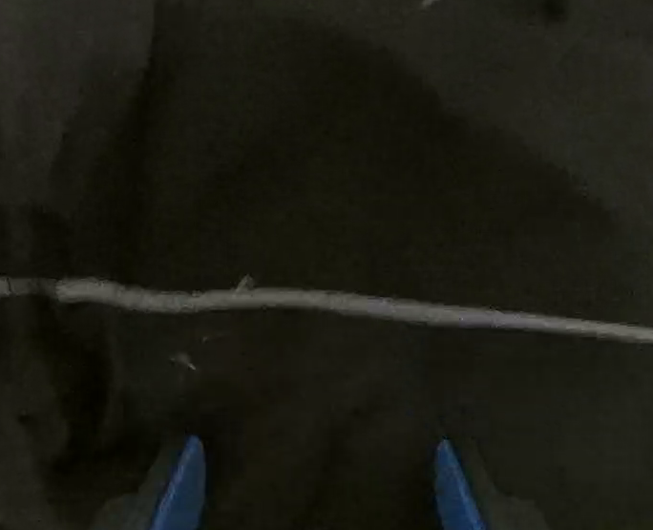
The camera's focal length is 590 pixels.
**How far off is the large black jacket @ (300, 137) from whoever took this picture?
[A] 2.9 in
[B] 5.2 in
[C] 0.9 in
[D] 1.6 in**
B

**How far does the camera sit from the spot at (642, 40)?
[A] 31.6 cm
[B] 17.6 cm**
B

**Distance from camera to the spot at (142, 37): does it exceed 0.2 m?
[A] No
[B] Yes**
A

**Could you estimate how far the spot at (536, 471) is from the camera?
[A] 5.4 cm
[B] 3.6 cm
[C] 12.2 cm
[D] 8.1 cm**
C

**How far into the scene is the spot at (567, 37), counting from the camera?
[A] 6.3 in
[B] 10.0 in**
A

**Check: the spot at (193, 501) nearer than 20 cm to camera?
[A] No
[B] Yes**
B

